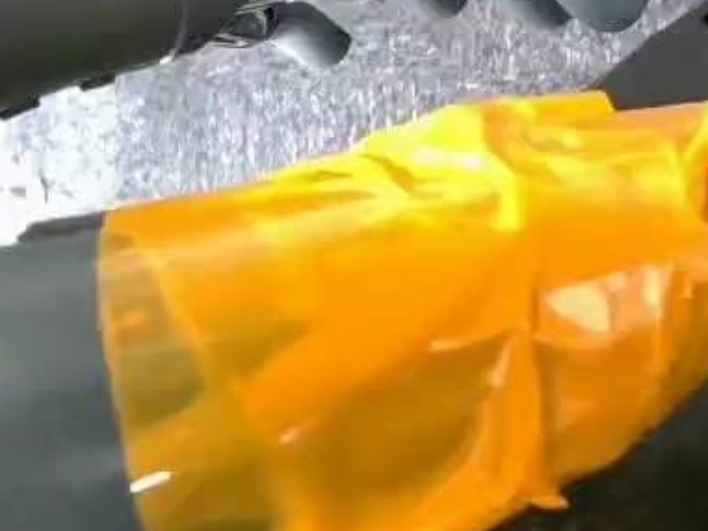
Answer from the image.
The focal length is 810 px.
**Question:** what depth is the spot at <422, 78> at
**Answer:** Approx. 680 mm

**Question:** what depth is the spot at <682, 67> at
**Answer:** Approx. 134 mm

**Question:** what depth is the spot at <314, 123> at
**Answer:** Approx. 774 mm

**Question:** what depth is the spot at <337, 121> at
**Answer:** Approx. 753 mm

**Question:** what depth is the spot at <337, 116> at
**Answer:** Approx. 753 mm

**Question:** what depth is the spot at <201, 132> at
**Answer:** Approx. 890 mm

